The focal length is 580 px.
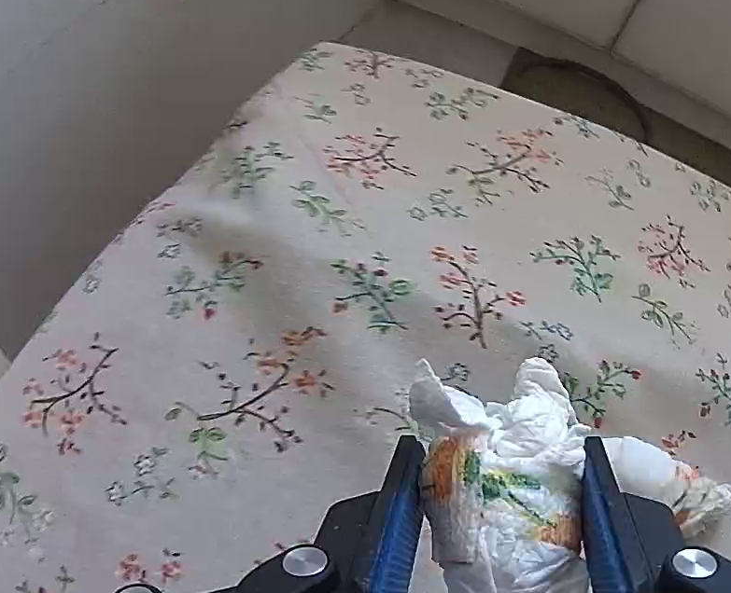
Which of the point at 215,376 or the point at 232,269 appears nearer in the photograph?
the point at 215,376

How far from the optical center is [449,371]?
267mm

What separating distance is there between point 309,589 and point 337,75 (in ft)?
1.209

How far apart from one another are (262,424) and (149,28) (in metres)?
0.355

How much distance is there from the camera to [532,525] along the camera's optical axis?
9.5 centimetres

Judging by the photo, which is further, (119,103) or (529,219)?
(119,103)

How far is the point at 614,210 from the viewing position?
338 mm

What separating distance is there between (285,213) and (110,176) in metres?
0.271

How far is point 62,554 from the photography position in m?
0.202

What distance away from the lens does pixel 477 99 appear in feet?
1.237

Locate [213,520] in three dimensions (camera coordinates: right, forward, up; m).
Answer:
(-0.067, 0.222, -0.090)

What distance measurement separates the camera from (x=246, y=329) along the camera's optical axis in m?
0.271

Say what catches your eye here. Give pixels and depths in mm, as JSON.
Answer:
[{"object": "floral tablecloth", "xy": [337, 266], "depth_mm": 276}]

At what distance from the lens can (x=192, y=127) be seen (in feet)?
1.888

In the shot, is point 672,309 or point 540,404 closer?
point 540,404

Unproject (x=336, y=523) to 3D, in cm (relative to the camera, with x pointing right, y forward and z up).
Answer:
(-0.6, 9.0, -3.7)

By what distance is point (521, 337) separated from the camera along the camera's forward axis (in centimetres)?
27.3

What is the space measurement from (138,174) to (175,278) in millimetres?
285
